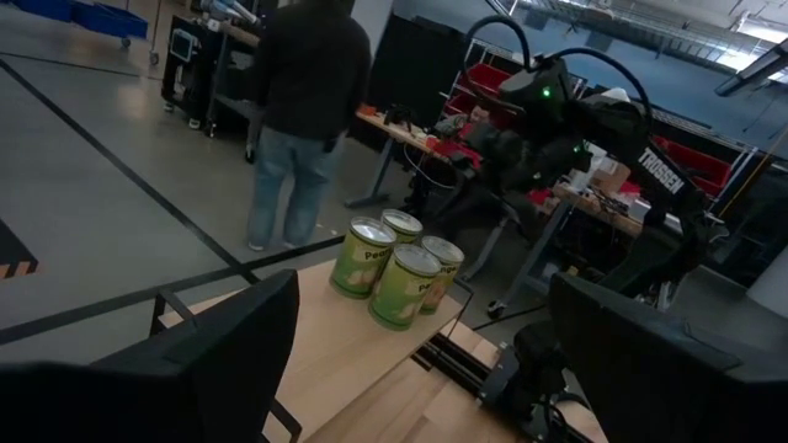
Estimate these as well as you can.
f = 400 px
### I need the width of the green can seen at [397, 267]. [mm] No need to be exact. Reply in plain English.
The breadth of the green can seen at [397, 267] is about 62 mm.

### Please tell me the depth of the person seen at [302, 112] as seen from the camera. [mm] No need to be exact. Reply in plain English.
From where the picture was taken, the person seen at [302, 112] is about 1889 mm away.

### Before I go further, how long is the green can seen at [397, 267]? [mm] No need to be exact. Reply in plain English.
The physical length of the green can seen at [397, 267] comes to roughly 113 mm.

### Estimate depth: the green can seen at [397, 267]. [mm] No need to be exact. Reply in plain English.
The green can seen at [397, 267] sits 508 mm from the camera.

